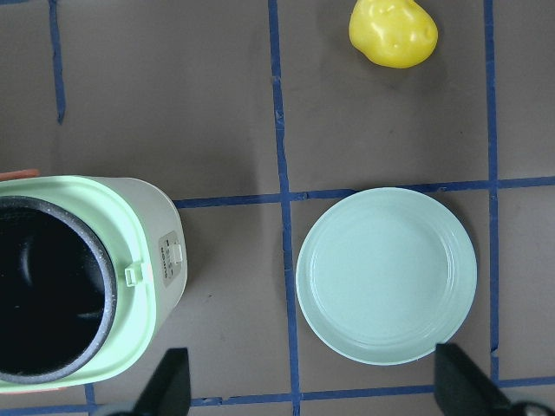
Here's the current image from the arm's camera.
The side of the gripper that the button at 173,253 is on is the left.
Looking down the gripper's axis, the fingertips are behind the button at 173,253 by 22.0 centimetres.
